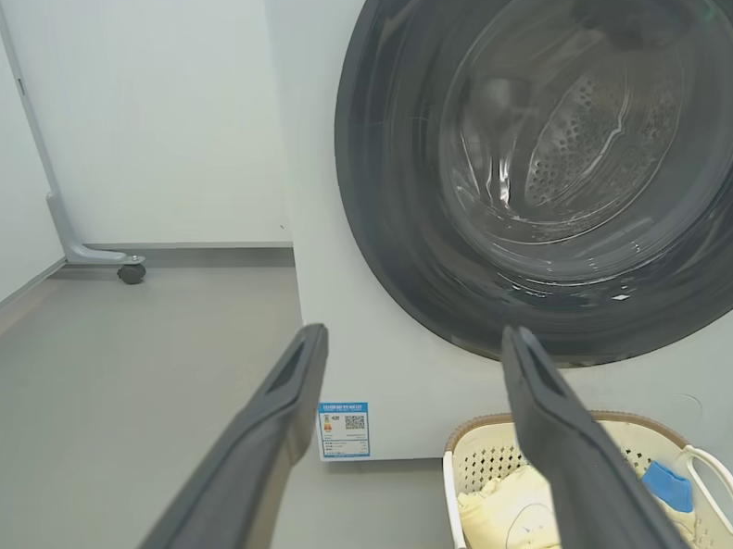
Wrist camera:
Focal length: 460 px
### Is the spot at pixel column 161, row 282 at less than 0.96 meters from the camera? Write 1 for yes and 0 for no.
0

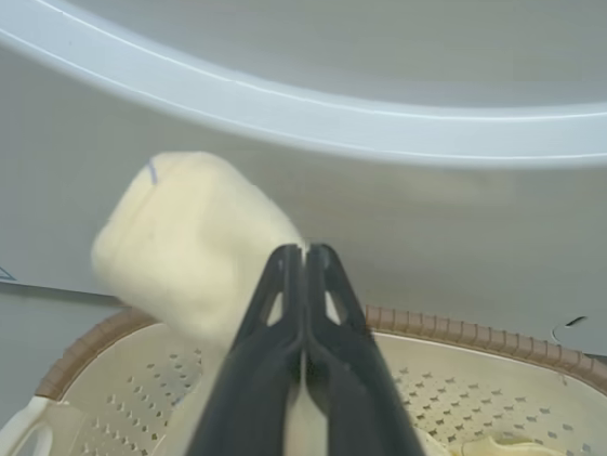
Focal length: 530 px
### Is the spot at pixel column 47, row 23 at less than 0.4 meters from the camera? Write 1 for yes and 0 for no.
1

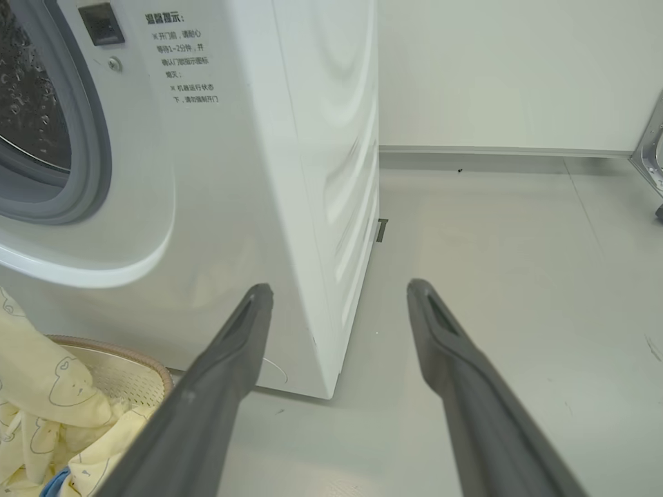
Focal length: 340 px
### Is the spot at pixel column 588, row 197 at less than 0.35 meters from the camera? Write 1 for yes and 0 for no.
0

